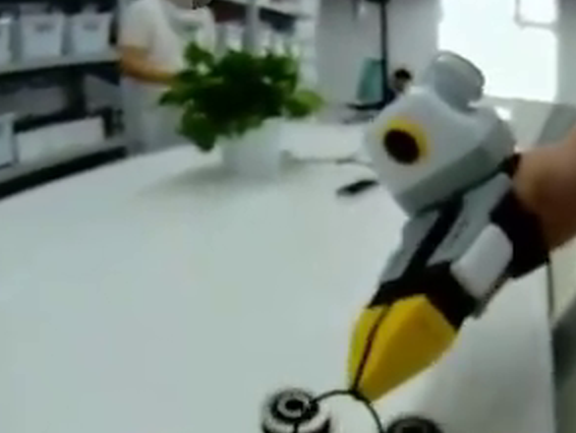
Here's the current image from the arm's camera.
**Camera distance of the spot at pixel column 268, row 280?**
approx. 0.444 metres

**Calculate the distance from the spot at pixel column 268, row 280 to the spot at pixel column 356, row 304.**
approx. 0.104 metres

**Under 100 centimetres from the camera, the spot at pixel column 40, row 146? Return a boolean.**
false

